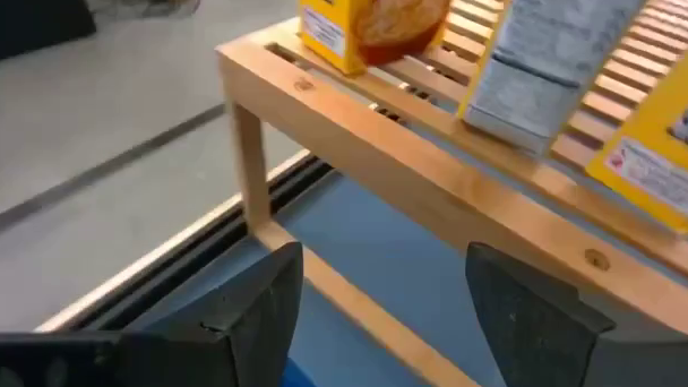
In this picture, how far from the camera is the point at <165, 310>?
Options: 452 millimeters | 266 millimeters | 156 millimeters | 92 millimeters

266 millimeters

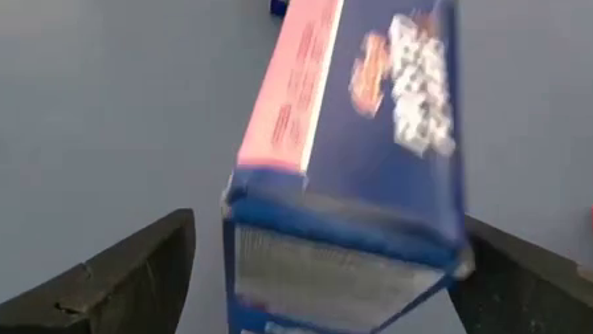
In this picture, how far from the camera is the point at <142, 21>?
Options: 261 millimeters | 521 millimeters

261 millimeters

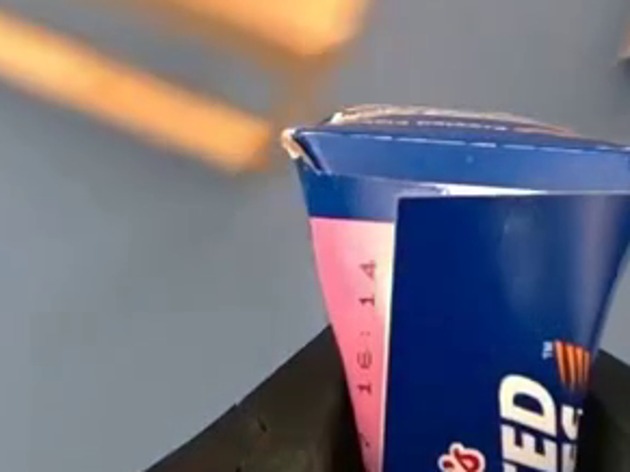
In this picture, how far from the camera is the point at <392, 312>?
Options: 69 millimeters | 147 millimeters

69 millimeters

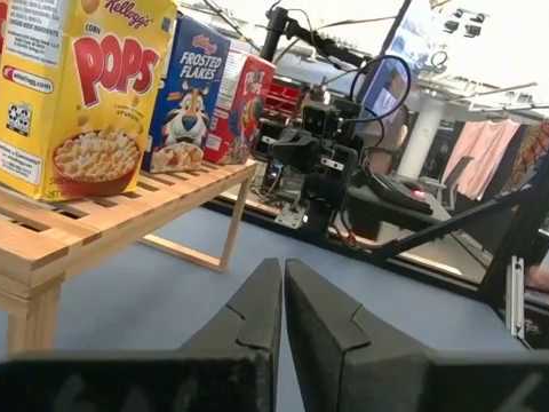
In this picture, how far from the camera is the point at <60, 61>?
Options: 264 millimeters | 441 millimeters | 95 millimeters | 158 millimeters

158 millimeters

